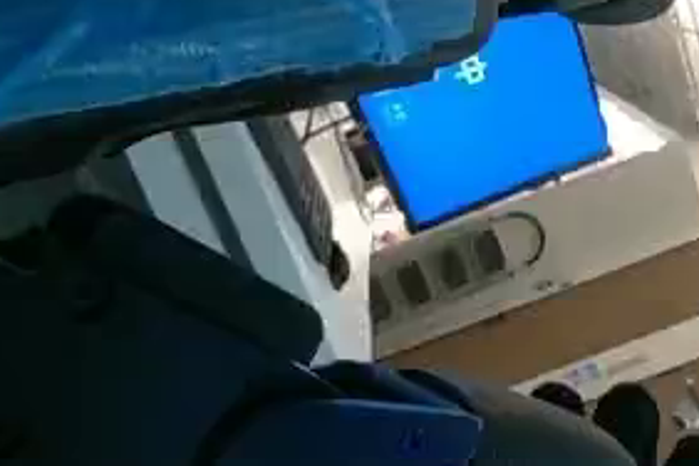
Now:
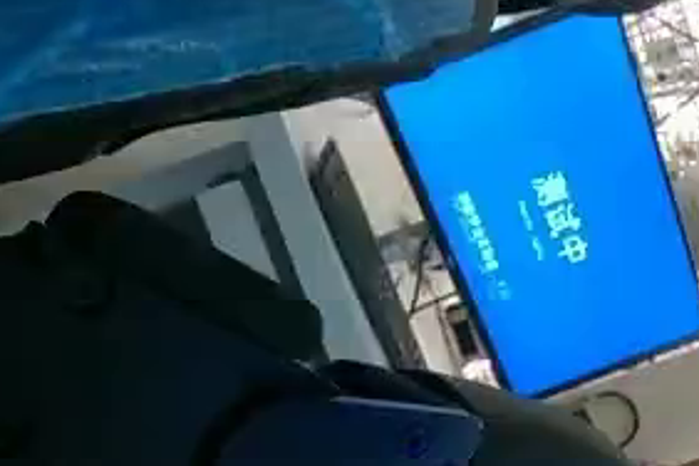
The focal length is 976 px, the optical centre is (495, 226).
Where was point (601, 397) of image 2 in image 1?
[507, 218]
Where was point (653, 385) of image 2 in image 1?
[557, 205]
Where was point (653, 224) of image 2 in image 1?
[554, 44]
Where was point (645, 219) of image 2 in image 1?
[546, 39]
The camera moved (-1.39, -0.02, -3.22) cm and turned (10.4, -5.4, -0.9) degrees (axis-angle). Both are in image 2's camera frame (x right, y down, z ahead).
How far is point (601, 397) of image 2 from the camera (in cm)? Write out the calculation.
Match in image 1: (507, 218)
Lens distortion: small
Without the rotation = (507, 218) rotated by (-10.4, 5.4, 0.9) degrees = (599, 398)
Parallax in x = 599 − 601 = -2 px, too small to triangulate
Estimated depth ≈ 427.9 cm
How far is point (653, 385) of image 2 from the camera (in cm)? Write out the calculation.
Match in image 1: (557, 205)
Lens distortion: small
Without the rotation = (557, 205) rotated by (-10.4, 5.4, 0.9) degrees = (651, 386)
Parallax in x = 651 − 653 = -2 px, too small to triangulate
Estimated depth ≈ 431.9 cm
